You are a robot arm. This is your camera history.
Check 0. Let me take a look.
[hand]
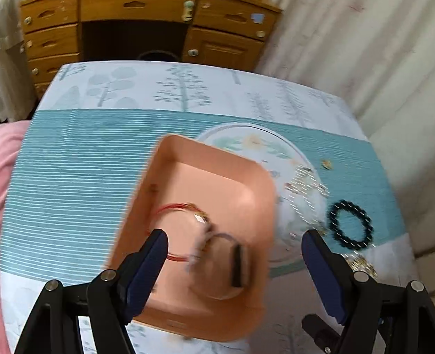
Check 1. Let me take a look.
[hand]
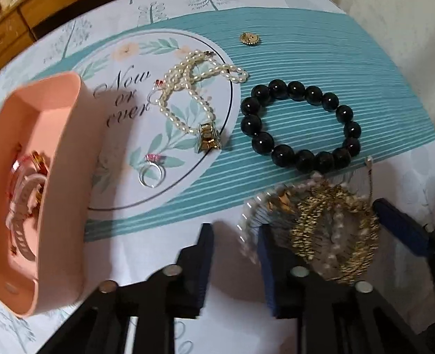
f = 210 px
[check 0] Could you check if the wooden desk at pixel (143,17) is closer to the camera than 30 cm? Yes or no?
no

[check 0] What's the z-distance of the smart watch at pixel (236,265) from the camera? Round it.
20 cm

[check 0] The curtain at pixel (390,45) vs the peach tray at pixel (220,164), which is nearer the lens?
the peach tray

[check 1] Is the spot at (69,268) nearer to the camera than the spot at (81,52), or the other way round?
the spot at (69,268)

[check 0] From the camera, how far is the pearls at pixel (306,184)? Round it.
29 cm

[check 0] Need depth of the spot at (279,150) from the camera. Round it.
30 cm

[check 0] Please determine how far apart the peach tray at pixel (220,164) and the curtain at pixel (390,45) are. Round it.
52 cm

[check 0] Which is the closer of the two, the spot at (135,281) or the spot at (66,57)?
the spot at (135,281)

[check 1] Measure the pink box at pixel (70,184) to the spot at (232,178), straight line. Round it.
11 cm

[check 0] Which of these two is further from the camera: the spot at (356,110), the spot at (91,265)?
the spot at (356,110)

